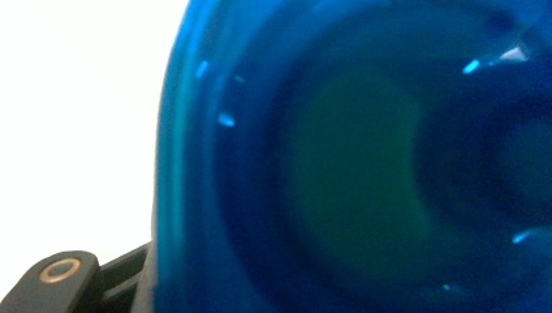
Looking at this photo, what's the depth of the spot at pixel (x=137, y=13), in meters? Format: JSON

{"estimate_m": 0.226}

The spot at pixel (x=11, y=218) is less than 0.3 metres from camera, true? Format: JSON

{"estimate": true}

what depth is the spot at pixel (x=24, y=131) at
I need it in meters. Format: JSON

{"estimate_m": 0.212}

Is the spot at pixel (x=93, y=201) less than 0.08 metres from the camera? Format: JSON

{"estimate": false}

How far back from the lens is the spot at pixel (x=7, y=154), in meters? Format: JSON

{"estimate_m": 0.209}

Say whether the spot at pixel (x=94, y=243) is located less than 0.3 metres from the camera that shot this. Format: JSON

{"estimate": true}

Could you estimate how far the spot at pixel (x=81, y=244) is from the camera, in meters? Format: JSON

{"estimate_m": 0.195}

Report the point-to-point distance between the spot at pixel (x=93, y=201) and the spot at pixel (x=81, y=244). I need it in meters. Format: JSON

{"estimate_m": 0.030}

